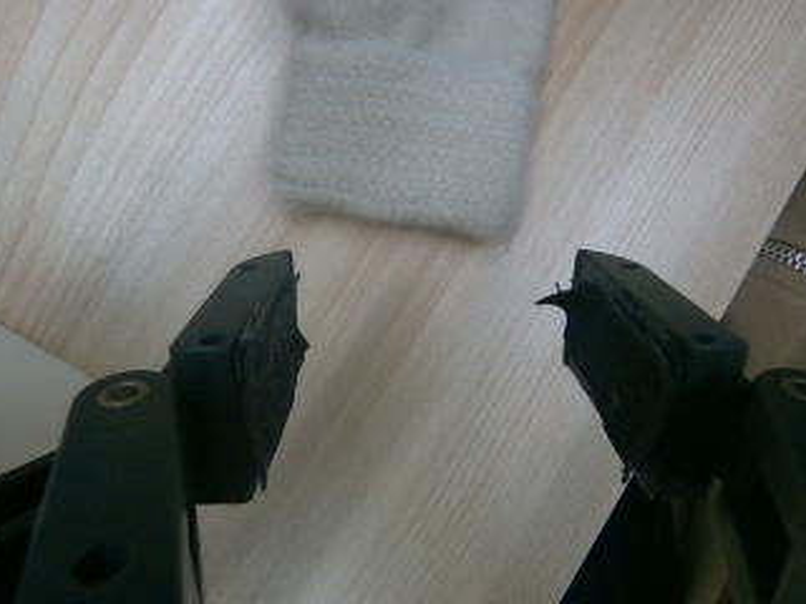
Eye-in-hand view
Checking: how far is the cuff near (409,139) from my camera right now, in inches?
About 6.4 in.
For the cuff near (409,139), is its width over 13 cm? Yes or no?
No.
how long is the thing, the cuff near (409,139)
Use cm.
About 7.6 cm.
